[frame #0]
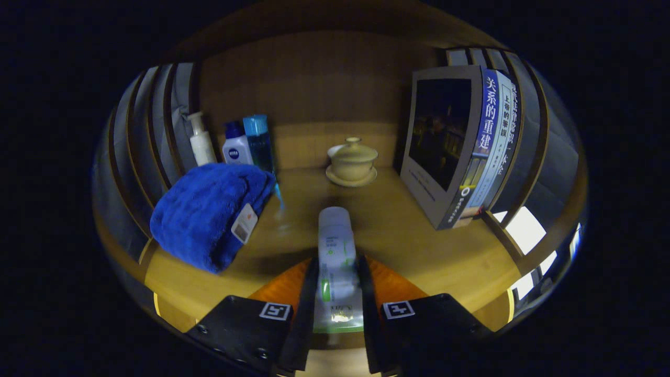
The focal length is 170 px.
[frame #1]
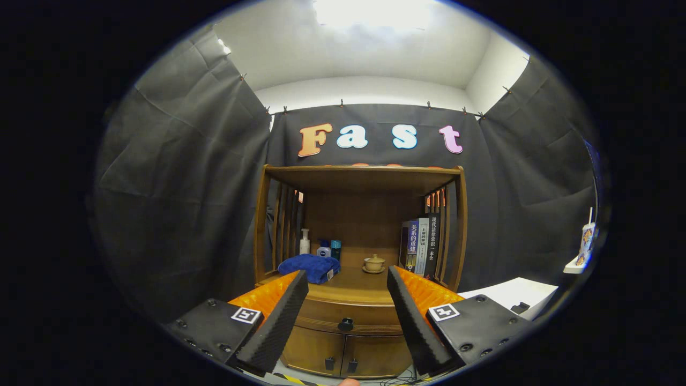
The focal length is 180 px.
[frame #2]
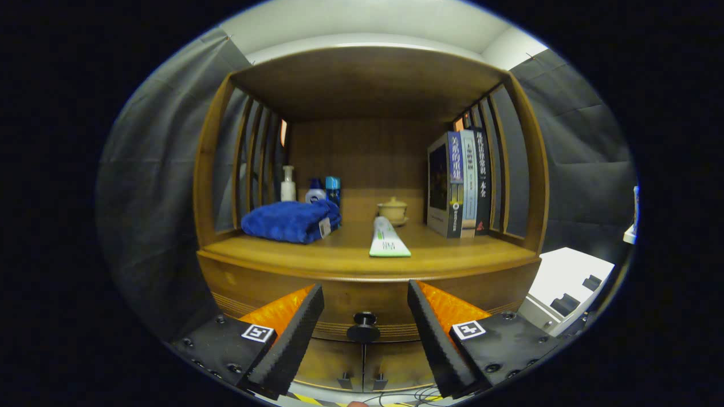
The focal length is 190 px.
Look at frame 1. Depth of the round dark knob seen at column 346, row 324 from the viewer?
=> 34.9 centimeters.
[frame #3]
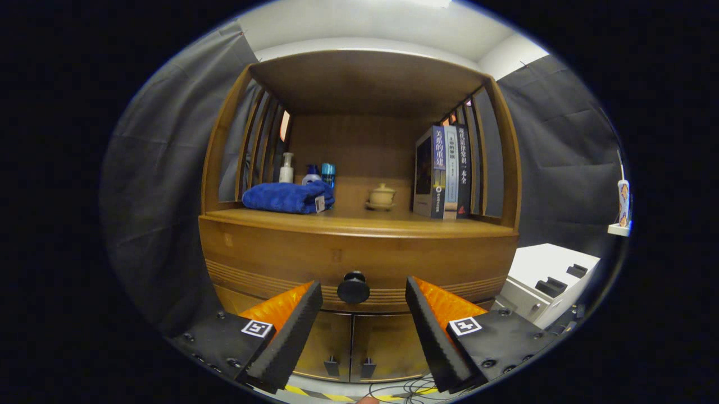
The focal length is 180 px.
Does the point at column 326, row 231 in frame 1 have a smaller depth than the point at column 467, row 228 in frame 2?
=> No.
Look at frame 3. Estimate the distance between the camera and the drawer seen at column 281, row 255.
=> 24.1 centimeters.
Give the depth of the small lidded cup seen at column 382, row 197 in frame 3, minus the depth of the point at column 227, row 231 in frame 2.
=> 19.2 centimeters.
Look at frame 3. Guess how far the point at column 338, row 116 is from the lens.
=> 58.4 centimeters.
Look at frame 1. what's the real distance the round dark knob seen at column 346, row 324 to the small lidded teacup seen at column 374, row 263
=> 32.0 centimeters.
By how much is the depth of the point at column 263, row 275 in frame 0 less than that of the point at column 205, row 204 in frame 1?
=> 46.7 centimeters.
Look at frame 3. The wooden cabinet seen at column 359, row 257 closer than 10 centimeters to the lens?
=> No.
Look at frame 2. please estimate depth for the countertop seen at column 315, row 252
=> 26.9 centimeters.
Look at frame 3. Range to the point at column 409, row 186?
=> 60.0 centimeters.
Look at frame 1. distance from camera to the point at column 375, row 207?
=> 78.3 centimeters.
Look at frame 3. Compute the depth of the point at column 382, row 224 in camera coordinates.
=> 28.6 centimeters.
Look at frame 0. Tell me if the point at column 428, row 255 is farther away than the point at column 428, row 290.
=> Yes.
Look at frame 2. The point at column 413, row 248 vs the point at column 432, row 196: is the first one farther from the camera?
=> No.
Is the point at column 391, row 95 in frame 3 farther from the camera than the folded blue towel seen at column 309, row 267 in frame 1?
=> No.
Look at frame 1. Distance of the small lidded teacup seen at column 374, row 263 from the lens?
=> 63.6 centimeters.
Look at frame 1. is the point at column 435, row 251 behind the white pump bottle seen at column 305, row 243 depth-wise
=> No.
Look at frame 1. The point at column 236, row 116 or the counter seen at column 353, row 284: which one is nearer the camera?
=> The counter seen at column 353, row 284.
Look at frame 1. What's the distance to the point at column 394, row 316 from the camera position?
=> 35.0 centimeters.
